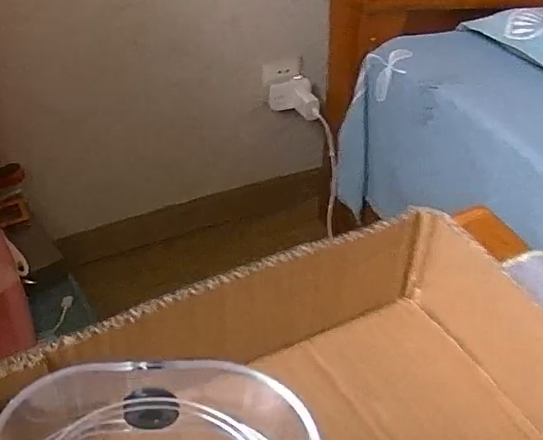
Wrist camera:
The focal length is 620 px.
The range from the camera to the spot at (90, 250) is 116.2 centimeters.
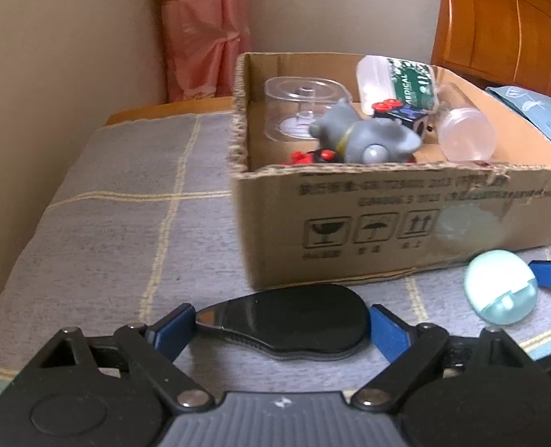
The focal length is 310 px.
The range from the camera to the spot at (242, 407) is 5.4 centimeters.
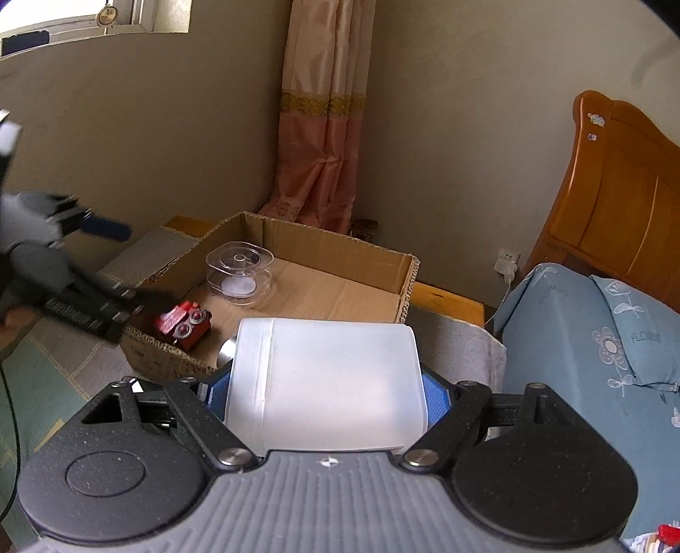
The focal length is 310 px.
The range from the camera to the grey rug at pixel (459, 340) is 38.0 centimeters.
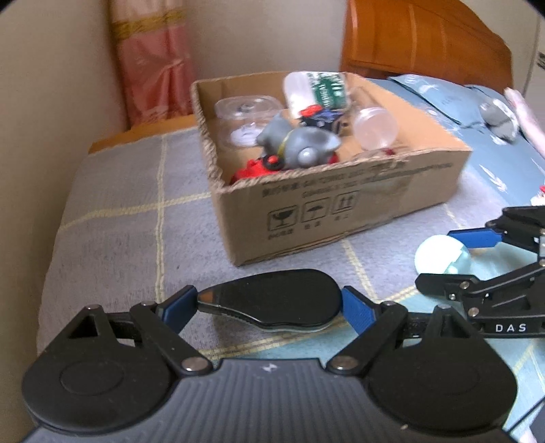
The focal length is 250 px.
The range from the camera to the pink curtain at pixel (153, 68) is 59.8 centimeters.
